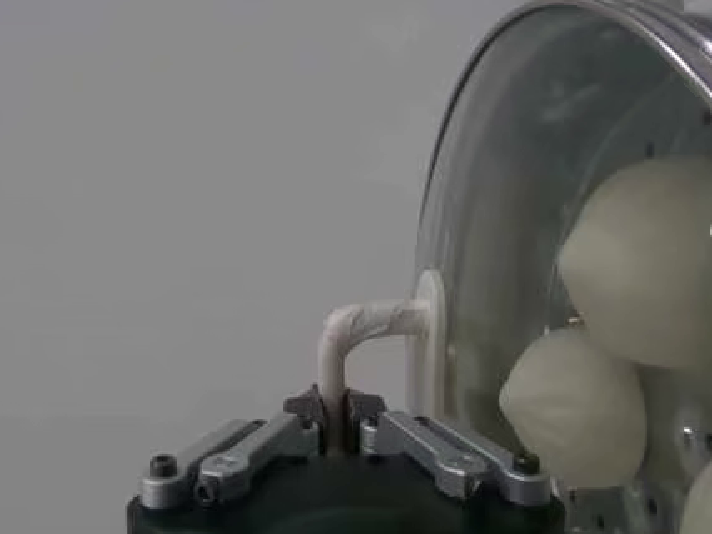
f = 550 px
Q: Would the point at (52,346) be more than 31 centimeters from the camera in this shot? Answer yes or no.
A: yes
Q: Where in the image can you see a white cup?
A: I don't see the white cup anywhere in the frame.
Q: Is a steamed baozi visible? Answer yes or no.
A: yes
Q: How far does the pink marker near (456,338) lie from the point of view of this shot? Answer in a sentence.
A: I can't answer that: there isn't a pink marker in the photo.
